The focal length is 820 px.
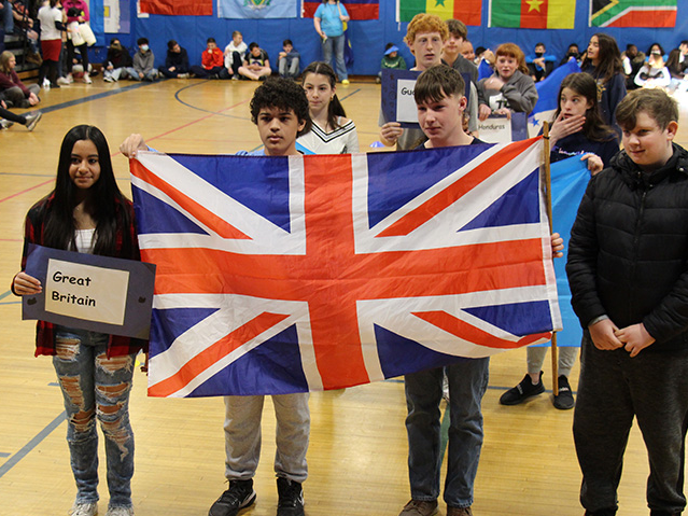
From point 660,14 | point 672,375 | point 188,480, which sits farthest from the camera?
point 660,14

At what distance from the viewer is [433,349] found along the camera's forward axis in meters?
2.96

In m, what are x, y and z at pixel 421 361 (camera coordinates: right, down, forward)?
(0.28, 0.37, 2.96)

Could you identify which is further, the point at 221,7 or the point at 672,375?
the point at 221,7

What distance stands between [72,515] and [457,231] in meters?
1.80

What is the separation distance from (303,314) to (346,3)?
17982mm

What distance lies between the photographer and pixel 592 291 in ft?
9.37

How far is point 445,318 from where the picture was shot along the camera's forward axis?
299 centimetres

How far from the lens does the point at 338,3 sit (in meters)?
19.1

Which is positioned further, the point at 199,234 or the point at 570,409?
the point at 570,409

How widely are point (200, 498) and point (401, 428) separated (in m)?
1.08

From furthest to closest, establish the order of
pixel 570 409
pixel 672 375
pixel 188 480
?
1. pixel 570 409
2. pixel 188 480
3. pixel 672 375

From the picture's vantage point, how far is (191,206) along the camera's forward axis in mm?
3024

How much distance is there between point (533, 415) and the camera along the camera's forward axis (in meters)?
4.10

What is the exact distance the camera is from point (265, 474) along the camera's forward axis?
3532mm

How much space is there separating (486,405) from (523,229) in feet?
4.88

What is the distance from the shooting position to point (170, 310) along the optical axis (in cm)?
299

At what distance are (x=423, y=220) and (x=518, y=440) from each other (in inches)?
54.6

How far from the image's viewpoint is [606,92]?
5.36 meters

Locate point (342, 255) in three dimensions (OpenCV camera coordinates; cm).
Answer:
(0, -1, 301)

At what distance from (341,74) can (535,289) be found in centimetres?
1698

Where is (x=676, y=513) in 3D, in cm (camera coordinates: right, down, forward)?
(120, 92, 294)
